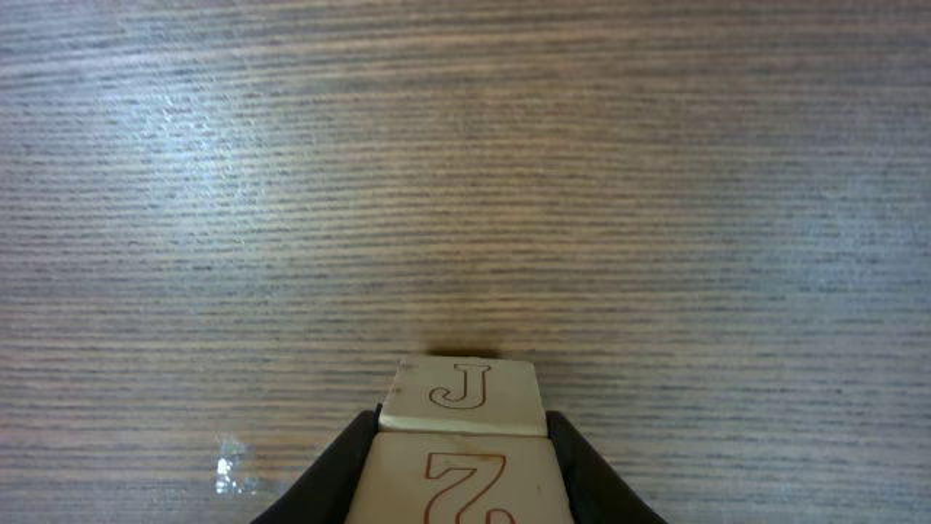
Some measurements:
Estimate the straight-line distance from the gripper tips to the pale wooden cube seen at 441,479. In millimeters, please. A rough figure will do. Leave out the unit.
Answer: 26
